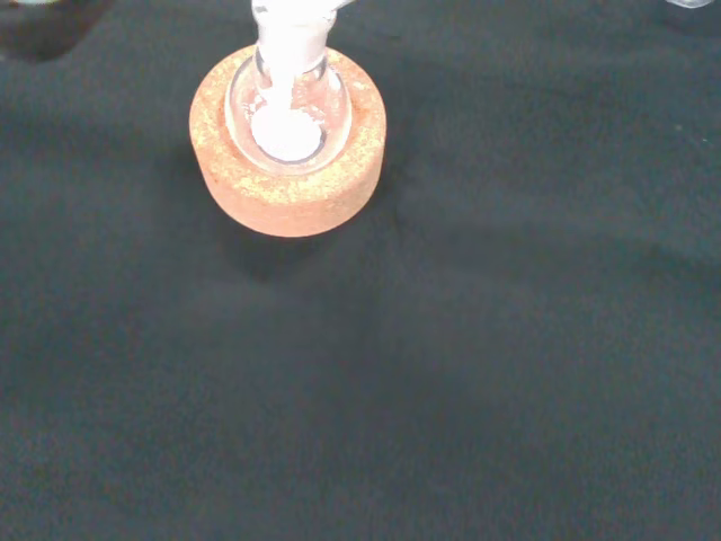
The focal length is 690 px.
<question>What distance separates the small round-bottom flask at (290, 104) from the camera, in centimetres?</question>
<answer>25.4 cm</answer>
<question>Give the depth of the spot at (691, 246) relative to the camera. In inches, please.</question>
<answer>11.8 in</answer>
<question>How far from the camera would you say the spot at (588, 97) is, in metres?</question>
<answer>0.326 m</answer>
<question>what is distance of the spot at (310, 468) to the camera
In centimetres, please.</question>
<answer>25.3 cm</answer>
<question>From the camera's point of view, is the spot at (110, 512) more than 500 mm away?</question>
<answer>No</answer>
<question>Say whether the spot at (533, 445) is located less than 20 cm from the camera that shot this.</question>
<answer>No</answer>
